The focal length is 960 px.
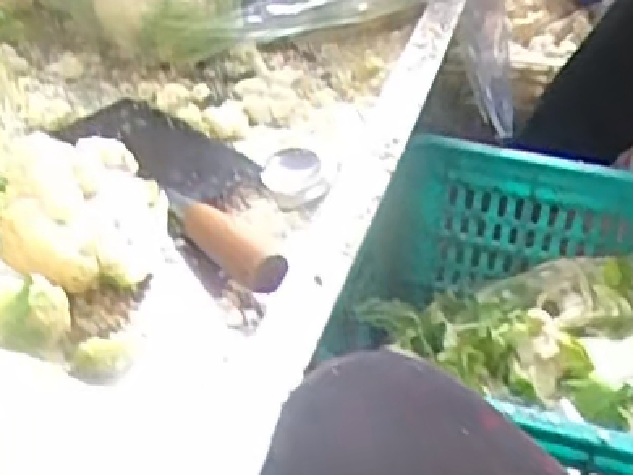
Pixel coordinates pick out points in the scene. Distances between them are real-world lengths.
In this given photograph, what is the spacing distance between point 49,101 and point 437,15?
1.168 feet

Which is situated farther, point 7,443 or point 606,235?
point 606,235

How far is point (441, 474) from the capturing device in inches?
16.71

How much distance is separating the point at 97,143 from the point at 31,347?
17.2 cm

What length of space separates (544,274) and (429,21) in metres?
0.278

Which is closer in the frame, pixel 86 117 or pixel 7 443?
pixel 7 443

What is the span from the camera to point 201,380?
22.14 inches

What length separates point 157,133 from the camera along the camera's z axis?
29.81 inches

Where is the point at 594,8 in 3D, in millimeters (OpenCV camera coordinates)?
(352, -292, 1264)

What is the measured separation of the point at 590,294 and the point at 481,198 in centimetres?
13.7

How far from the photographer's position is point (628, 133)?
3.426 feet

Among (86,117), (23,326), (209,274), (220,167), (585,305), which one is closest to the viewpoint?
(23,326)

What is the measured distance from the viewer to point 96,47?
2.917 feet

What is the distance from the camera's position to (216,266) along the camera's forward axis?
2.114 ft

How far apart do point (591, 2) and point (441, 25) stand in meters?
0.483

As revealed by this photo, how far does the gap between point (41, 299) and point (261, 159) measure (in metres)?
0.265

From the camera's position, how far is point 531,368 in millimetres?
833

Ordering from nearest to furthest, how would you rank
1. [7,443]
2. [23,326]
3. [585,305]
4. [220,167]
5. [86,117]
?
[7,443] → [23,326] → [220,167] → [86,117] → [585,305]

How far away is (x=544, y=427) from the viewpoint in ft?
2.179

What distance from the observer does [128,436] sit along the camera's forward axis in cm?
49.8

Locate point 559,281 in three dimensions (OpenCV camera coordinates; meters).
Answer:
(0.227, 0.041, 0.939)

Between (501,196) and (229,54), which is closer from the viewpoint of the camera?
(229,54)

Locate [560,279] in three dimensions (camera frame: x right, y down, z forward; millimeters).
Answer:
(229, 39, 940)
